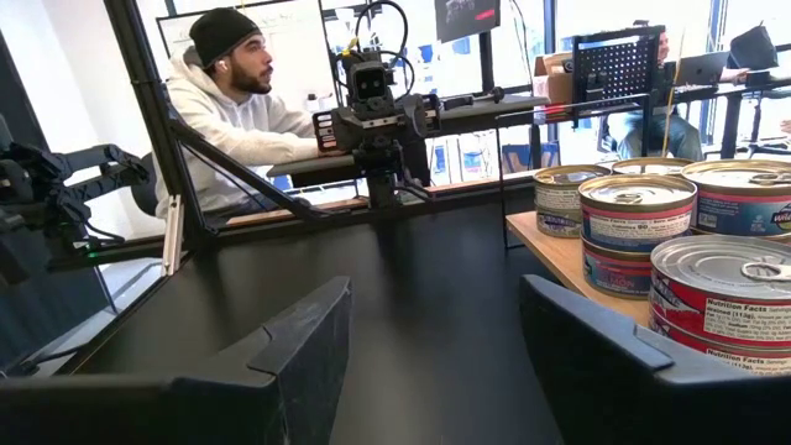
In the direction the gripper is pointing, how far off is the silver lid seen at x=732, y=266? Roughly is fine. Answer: Counting only the direction the gripper points, the silver lid seen at x=732, y=266 is ahead of the jaw tips by 12 cm.
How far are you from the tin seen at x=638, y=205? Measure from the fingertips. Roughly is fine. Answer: The distance separating the tin seen at x=638, y=205 from the fingertips is 26 cm.
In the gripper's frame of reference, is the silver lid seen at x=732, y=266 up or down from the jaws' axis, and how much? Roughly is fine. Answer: The TCP, moving up or down in the tool frame to center on the silver lid seen at x=732, y=266, needs to go 5 cm down.
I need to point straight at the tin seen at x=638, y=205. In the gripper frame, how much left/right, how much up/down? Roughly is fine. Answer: The sideways and vertical offset from the gripper's axis to the tin seen at x=638, y=205 is 17 cm right and 4 cm down.
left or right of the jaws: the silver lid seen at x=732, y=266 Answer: The side of the gripper that the silver lid seen at x=732, y=266 is on is the right.
